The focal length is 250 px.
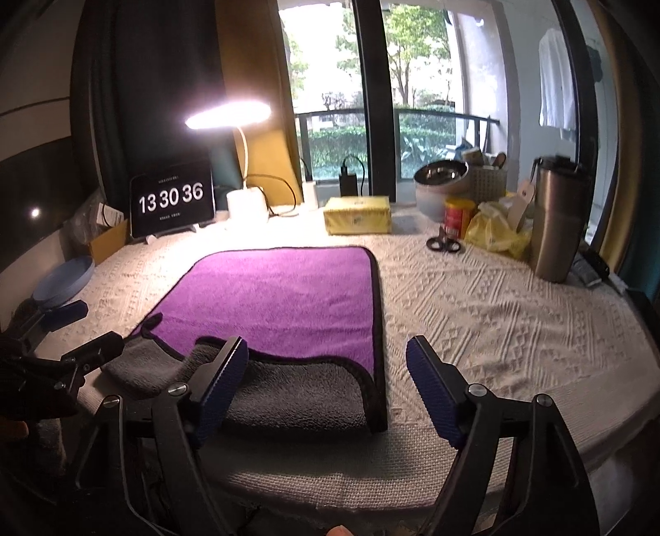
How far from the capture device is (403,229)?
1.514 ft

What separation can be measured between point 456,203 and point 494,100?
222.8 centimetres

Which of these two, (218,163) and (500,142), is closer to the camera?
(218,163)

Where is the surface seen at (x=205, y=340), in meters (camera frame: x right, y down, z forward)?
(-0.098, 0.057, 0.184)

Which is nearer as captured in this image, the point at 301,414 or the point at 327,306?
the point at 301,414

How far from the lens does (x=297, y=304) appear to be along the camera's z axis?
0.935ft

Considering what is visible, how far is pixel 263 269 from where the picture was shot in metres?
0.363

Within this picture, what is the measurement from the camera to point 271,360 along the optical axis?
19.4 cm

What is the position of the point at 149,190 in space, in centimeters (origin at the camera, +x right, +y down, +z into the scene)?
(-47.2, -21.0, 53.6)

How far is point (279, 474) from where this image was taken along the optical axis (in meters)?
0.123

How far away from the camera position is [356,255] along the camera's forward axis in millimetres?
379

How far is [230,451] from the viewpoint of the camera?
136mm

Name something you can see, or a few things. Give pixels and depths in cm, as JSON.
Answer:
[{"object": "desk", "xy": [495, 297], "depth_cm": 25.2}, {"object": "towel", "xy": [281, 297], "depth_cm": 29.9}]

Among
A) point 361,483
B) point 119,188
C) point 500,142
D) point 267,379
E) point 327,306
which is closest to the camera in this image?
point 361,483

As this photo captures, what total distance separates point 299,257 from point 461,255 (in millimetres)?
251

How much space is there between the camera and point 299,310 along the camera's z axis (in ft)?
0.901

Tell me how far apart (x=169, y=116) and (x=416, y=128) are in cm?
207.7

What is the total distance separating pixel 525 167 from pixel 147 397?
259.7 cm
